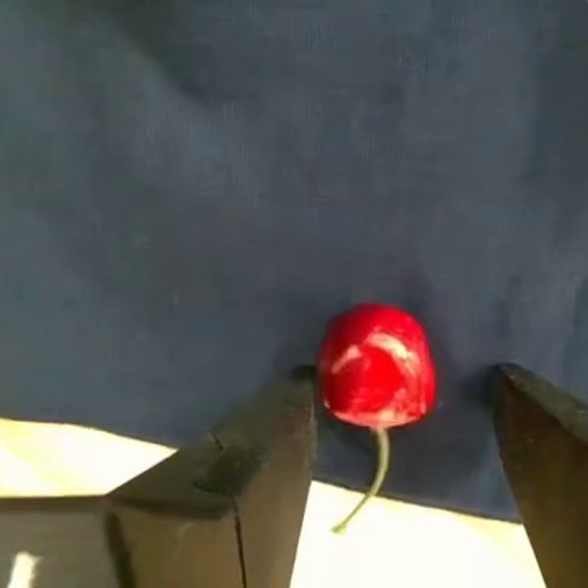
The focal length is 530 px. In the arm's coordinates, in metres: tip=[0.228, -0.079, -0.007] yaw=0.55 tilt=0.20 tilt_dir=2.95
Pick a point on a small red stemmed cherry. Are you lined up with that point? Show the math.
Small red stemmed cherry: pixel (378, 366)
Going straight down, the gripper lands at: (413, 386)
Offset right in the picture ≈ -0.007 m
Offset up in the picture ≈ 0.008 m
Picture right, in the arm's axes = (cos(yaw), sin(yaw)) = (cos(0.55), sin(0.55)) = (0.853, 0.523)
Picture up, in the arm's axes = (-sin(yaw), cos(yaw)) = (-0.523, 0.853)
Move = offset right × picture right + offset up × picture up = -0.007 × (0.853, 0.523) + 0.008 × (-0.523, 0.853) = (-0.010, 0.003) m
Goal = tip + move = (0.228, -0.079) + (-0.010, 0.003) = (0.218, -0.076) m
Distance to move = √((-0.010)² + 0.003²) = 0.010 m
Lined up (within 0.02 m)? 0.010 < 0.02, so yes
